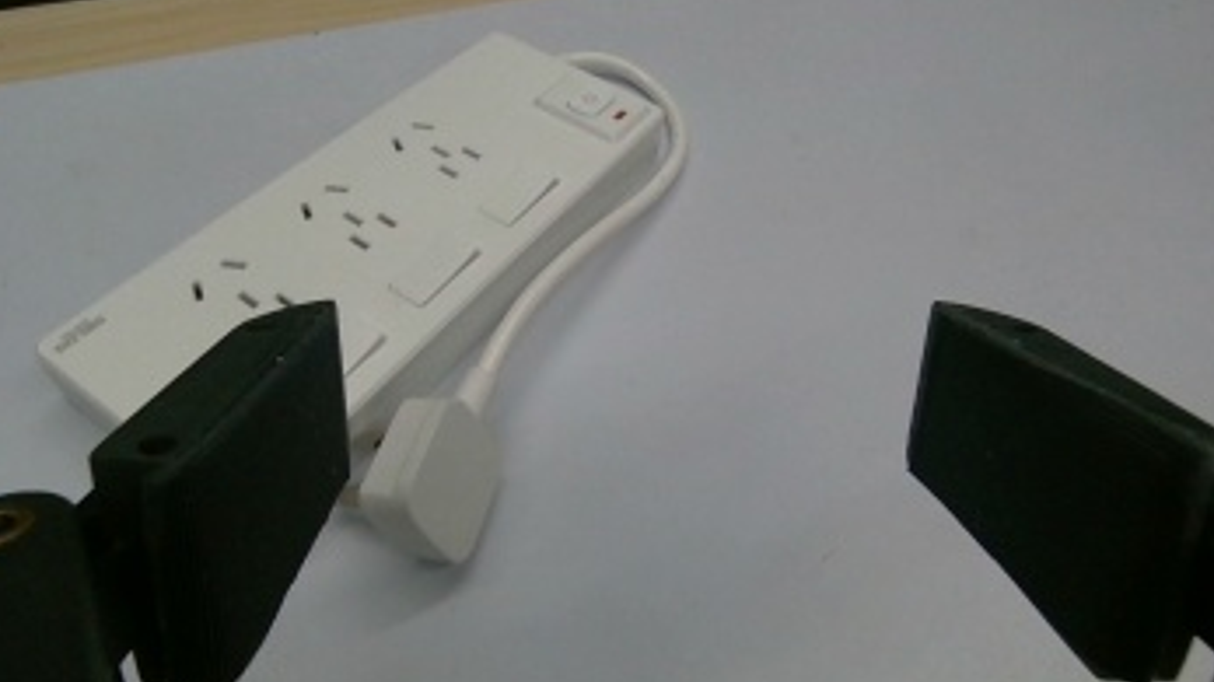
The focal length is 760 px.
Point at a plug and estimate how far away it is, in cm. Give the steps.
Location: (428, 487)
Opposite edges: (402, 545), (469, 411)
Size in the image = √((469 - 402)² + (545 - 411)²) = 150 px
Physical size ≈ 3.8 cm
Distance from the camera = focal length × physical size / size in the image = 760 × 3.8 / 150 = 19.3 cm
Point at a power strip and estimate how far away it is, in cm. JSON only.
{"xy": [414, 225], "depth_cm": 25.1}
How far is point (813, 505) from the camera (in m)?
0.23
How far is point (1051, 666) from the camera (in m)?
0.20
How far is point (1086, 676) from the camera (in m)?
0.20
